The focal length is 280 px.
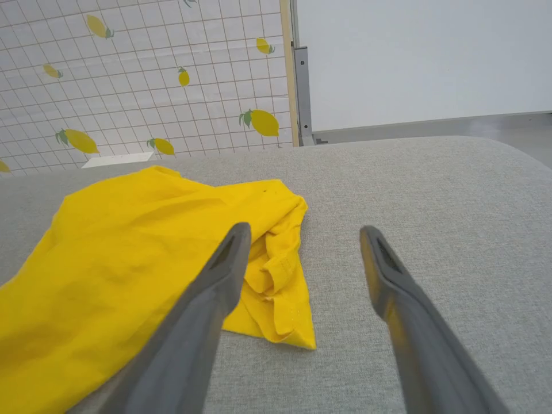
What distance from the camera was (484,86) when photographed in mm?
985

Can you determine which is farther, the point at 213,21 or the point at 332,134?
the point at 332,134

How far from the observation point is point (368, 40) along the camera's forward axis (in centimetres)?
90.5

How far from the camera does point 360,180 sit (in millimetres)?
307

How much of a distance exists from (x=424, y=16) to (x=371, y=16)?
173mm

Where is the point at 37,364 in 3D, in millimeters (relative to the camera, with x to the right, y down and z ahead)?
(-142, 94, 171)

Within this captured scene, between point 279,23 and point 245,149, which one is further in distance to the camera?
point 245,149

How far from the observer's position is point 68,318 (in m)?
0.18

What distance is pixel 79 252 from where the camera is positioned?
202mm

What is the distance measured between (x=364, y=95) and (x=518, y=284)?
96.6 cm

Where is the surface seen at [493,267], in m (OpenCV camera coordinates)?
(0.162, 0.045, 0.198)

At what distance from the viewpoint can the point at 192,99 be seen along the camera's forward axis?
2.796ft

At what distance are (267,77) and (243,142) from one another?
0.22 metres

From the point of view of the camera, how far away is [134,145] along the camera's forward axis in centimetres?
95.0

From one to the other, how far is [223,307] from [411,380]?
0.168 feet

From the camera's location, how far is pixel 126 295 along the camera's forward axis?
7.59 inches

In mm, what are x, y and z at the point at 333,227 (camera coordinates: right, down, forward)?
(52, 18, 251)

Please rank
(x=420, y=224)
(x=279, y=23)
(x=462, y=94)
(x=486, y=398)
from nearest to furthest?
(x=486, y=398) < (x=420, y=224) < (x=279, y=23) < (x=462, y=94)

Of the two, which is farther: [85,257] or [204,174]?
[204,174]

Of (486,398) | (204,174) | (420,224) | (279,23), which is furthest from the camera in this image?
(279,23)

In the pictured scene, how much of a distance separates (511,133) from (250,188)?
4.309 feet

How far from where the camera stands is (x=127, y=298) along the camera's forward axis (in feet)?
0.63

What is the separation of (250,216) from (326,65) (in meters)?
0.90
